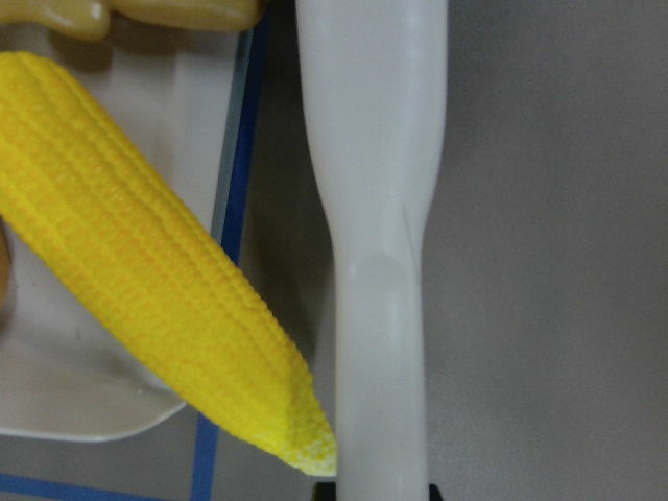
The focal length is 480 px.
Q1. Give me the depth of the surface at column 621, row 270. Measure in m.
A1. 0.203m

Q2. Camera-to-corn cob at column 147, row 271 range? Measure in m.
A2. 0.155m

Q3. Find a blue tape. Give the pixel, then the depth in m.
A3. column 204, row 460, 0.232m

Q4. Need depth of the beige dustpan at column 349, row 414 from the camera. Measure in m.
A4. not found

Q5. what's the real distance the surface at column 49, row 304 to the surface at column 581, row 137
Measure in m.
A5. 0.234m

